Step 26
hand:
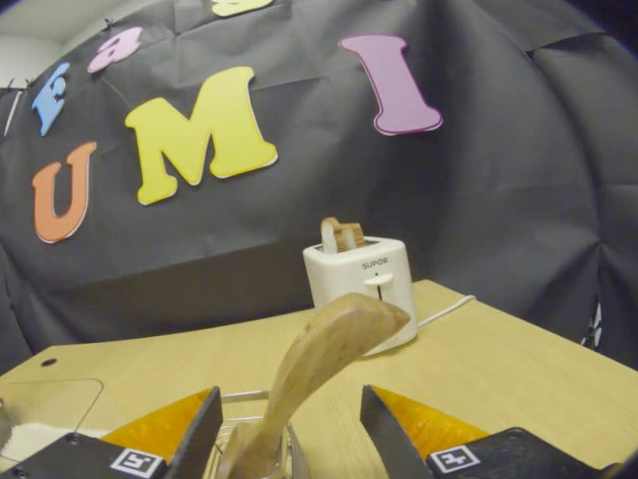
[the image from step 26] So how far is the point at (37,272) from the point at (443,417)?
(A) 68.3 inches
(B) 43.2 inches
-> B
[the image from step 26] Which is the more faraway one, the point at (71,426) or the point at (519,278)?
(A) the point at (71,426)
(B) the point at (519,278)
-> B
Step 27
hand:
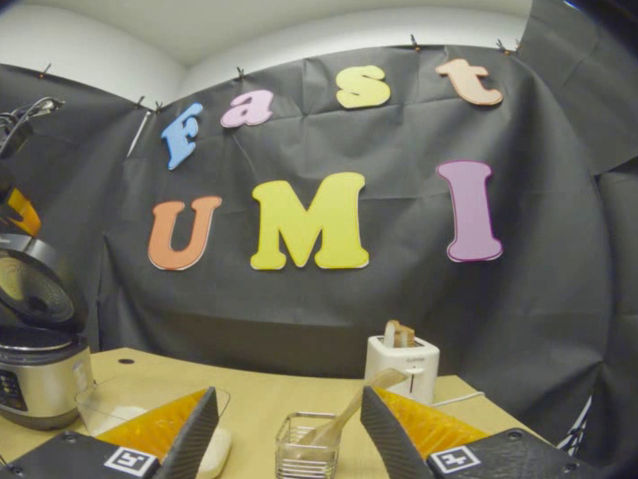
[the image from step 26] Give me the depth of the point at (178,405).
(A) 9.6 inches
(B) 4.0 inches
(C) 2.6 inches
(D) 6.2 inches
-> B
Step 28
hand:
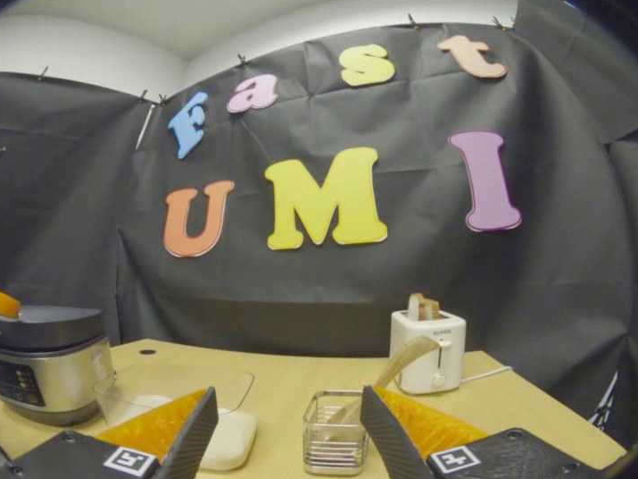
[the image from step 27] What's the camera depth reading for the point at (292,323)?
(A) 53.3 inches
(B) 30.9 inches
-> B
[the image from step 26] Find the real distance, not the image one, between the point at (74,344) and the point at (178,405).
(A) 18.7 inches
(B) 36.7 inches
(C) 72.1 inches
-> B
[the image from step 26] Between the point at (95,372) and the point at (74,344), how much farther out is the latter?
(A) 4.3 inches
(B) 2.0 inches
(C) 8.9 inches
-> C
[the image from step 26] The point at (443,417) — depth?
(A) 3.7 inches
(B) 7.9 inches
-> A
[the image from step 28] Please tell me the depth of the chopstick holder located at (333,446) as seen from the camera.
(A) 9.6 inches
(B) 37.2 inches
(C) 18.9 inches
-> A
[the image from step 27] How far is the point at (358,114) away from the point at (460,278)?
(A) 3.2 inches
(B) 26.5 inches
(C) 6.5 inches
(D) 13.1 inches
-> B
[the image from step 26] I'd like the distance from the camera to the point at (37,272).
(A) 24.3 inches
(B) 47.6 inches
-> A
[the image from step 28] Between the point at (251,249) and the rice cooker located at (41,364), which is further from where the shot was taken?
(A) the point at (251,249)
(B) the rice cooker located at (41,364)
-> A
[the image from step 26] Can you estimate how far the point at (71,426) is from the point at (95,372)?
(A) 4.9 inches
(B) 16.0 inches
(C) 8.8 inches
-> C
